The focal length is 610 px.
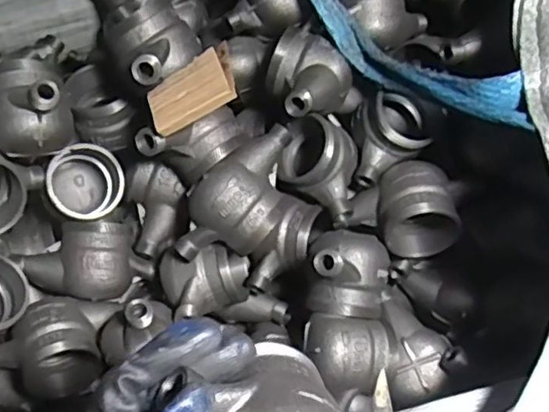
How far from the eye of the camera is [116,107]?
64.6cm

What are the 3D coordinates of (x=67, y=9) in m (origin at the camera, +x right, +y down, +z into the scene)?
(-0.387, -0.366, 1.135)

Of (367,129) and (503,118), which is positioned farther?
(367,129)

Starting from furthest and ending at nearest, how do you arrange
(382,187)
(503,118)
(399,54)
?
(399,54) → (382,187) → (503,118)

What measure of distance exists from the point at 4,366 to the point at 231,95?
35.7 cm

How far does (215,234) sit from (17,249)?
235mm

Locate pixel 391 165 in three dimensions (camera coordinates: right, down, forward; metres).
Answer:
(0.125, -0.043, 0.657)

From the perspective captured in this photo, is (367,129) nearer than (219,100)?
No

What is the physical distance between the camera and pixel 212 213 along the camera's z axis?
0.58 m

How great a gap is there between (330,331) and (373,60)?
0.27 metres

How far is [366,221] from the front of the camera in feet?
2.16

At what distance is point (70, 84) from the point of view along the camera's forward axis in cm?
66.9

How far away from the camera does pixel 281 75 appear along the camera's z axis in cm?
63.8

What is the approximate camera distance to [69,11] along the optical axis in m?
1.14

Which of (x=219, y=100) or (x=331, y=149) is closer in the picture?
(x=219, y=100)

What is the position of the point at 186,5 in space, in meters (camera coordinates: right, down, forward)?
(-0.103, -0.234, 0.717)

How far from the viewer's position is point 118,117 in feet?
2.10

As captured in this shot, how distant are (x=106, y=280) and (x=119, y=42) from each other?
23.9cm

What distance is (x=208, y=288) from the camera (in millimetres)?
622

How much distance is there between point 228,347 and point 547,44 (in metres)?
0.39

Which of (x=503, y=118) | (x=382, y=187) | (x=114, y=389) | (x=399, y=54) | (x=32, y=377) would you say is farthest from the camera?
(x=399, y=54)

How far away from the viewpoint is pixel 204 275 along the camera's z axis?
0.62 meters

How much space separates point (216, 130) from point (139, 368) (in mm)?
340
